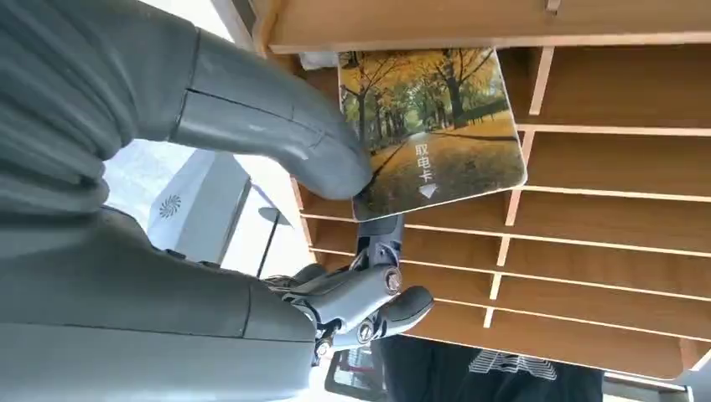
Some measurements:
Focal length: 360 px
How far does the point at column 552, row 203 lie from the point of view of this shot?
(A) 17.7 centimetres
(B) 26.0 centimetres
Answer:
(A)
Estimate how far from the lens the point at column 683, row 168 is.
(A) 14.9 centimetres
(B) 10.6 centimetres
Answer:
(A)
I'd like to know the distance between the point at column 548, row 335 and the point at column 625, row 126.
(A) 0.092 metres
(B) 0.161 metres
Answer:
(B)
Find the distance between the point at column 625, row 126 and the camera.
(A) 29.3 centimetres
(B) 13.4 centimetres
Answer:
(B)
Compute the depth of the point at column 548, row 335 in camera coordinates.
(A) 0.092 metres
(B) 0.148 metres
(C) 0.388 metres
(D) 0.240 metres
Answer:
(D)
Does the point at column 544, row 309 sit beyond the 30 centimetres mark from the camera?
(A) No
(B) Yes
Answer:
(A)
